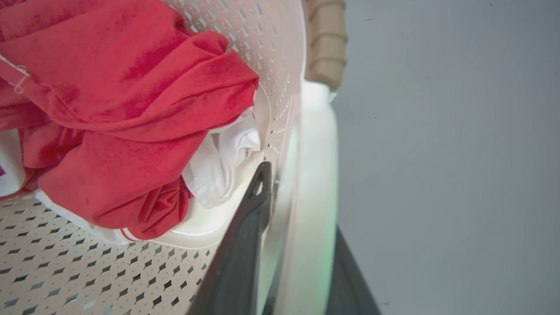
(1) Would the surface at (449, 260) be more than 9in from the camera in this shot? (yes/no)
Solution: yes
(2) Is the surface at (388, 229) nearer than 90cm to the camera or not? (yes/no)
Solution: yes
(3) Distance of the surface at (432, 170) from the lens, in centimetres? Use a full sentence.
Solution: Seen from the camera, the surface at (432, 170) lies at a depth of 40.6cm.
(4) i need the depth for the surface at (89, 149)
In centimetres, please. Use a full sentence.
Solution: The camera sees the surface at (89, 149) at a depth of 17.8cm.
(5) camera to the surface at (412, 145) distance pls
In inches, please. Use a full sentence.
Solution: The camera is separated from the surface at (412, 145) by 16.0in.
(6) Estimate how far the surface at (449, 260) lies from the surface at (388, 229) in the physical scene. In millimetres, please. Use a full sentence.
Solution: The straight-line distance between the surface at (388, 229) and the surface at (449, 260) is 136mm.
